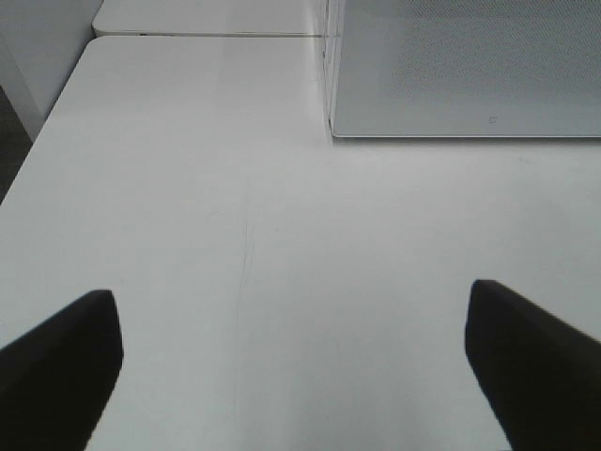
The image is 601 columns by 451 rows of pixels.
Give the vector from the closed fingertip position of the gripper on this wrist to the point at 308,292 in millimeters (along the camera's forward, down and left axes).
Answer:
(283, 45, -9)

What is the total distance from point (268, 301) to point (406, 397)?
0.13m

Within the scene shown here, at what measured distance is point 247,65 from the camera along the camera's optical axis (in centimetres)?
64.3

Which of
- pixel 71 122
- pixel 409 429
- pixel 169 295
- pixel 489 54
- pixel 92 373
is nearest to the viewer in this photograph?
pixel 92 373

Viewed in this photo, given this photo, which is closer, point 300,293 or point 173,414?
point 173,414

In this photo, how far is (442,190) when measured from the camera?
1.583 ft

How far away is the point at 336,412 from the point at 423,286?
0.442ft

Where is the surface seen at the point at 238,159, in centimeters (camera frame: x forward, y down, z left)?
(51.7, -5.1, 6.7)

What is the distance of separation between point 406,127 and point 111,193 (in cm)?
32.0

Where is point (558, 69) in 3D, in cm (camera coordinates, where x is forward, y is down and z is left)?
(45.2, -13.1, -25.1)

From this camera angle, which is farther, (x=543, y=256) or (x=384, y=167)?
(x=384, y=167)

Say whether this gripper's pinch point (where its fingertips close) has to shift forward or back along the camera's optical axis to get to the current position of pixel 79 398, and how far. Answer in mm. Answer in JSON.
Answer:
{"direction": "back", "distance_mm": 21}

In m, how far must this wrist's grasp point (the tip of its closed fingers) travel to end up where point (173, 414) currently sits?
0.26

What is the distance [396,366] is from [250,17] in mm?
580

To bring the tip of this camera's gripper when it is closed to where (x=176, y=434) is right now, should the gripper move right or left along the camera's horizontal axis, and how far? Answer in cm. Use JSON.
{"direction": "left", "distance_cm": 8.5}

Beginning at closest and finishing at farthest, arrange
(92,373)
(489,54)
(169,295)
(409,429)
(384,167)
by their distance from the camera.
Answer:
(92,373) → (409,429) → (169,295) → (489,54) → (384,167)

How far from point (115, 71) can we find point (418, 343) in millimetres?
517

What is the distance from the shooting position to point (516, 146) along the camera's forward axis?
527 mm

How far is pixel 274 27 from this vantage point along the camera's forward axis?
2.335 ft

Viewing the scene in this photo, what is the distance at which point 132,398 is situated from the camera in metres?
0.34

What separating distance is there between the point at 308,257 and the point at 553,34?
0.30 metres

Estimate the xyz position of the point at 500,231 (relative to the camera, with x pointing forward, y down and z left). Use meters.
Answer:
(0.447, 0.025, -0.193)

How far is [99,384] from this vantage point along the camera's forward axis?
108 millimetres

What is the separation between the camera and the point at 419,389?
1.143 ft

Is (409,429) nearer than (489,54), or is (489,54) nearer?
(409,429)

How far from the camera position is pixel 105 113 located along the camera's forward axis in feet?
1.87

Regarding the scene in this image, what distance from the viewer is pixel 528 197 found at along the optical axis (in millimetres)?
476
